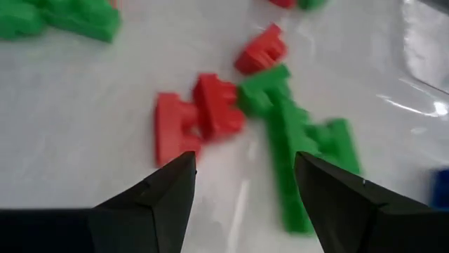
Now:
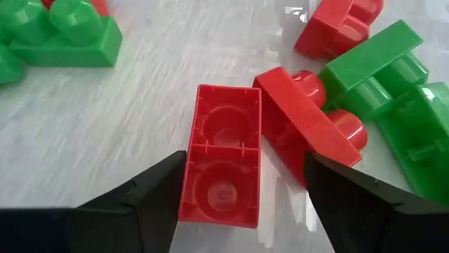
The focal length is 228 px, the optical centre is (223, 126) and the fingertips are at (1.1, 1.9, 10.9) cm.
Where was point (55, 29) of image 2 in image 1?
[79, 9]
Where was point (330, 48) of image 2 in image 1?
[251, 70]
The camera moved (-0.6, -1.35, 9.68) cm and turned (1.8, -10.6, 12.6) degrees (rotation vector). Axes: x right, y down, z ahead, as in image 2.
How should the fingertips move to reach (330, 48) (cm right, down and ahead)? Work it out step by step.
Match in image 1: (251, 70)
Lens distortion: small
Without the rotation = (251, 70) rotated by (-1.8, 10.6, -12.6) degrees = (282, 66)
Shift in x = 282 - 330 = -48 px
Pixels from centre = 282 - 223 = 59 px
Depth = (focal length * move right - pixels from centre * move ahead) / shift = (228 * (-0.6) - 59 * 9.68) / (-48) = (-136.8 - 571.12) / (-48) = -707.92 / (-48) = 14.7 cm
Right of the camera = (x - centre x) * depth / focal length = (330 - 223) * 14.7 / 228 = 6.9 cm
Down from the camera = (y - centre y) * depth / focal length = (48 - 126) * 14.7 / 228 = -5.0 cm
From the fingertips = (right, down, depth) - fingertips = (6.9, -5.0, 14.7) - (1.1, 1.9, 10.9) = (5.8, -6.9, 3.8) cm
If I closed now, would that point be between the fingertips? no
